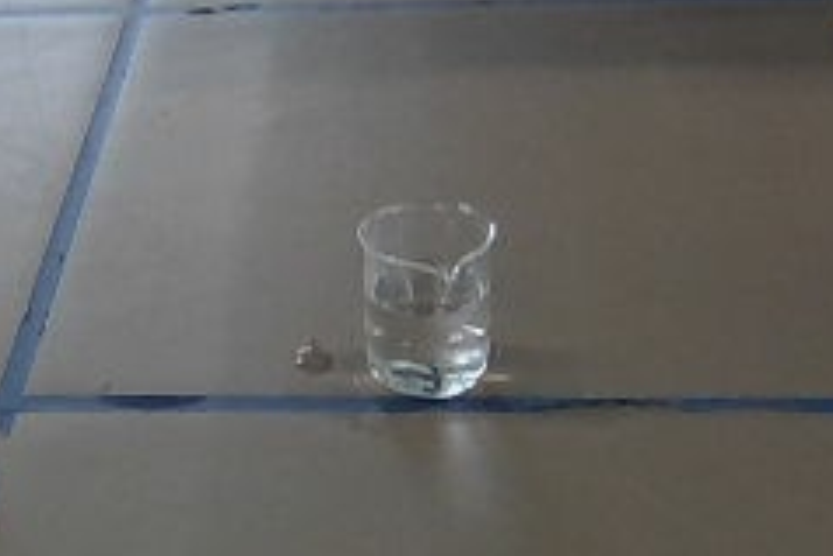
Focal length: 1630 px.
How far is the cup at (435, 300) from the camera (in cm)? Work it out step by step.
Real span ≈ 4.5 cm
Edges: (365, 300), (488, 300)
Span in the image = 488 - 365 = 123 px
Distance from the camera = focal length * real span / span in the image = 1630 * 4.5 / 123 = 59.6 cm
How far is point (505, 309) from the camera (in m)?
0.657
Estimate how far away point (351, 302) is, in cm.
67.0
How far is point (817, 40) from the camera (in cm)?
85.5
